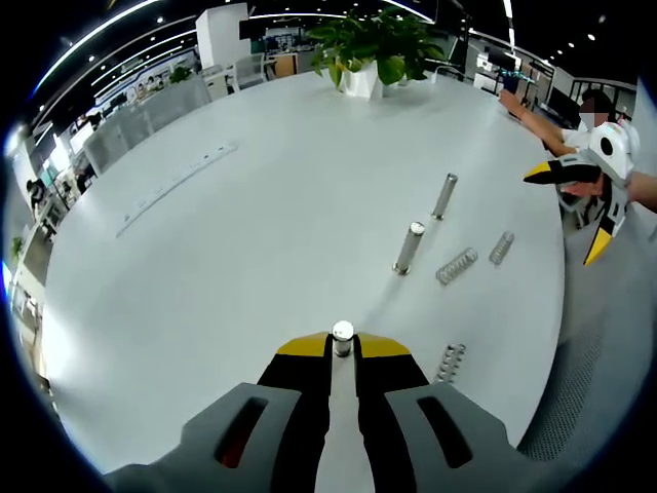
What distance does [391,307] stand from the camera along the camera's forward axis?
17.1 cm

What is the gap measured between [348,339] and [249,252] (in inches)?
5.63

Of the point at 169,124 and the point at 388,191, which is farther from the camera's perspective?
the point at 169,124

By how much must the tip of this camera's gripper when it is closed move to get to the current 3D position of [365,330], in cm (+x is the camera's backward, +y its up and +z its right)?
(-4.4, -1.2, 1.9)

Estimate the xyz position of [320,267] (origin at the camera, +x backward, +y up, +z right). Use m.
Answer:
(-0.196, -0.025, -0.015)

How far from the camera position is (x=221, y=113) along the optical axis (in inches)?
20.88

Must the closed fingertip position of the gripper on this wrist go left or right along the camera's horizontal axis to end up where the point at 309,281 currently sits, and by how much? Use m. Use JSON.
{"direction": "left", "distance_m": 0.028}

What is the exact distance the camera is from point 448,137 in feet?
1.24

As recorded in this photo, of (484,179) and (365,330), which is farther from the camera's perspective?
(484,179)

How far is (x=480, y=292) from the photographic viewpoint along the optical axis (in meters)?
0.17

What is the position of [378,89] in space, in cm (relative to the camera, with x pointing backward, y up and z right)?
(-51.2, 43.2, 11.8)

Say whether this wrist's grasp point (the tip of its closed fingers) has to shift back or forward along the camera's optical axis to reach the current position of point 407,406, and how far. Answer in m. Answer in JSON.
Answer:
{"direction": "back", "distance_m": 0.067}

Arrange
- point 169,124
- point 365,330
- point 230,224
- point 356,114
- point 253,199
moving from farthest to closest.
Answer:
point 169,124
point 356,114
point 253,199
point 230,224
point 365,330

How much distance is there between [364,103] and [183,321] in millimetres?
598

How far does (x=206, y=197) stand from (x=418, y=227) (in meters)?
0.28

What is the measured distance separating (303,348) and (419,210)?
0.21m

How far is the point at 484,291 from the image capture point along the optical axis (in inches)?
6.82

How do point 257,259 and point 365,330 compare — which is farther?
point 257,259

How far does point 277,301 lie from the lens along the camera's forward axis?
17.6 centimetres

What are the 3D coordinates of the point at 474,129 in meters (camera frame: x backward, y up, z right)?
(-0.430, 0.286, 0.357)

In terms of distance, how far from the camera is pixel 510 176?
302mm

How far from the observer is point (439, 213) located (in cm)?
22.5

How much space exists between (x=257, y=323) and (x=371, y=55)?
58.1cm

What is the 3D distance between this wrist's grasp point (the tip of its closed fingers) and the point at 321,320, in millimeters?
53

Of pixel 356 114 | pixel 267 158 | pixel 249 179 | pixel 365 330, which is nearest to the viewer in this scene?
pixel 365 330

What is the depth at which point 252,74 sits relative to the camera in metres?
2.17

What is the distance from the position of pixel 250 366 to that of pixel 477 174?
39.7 cm
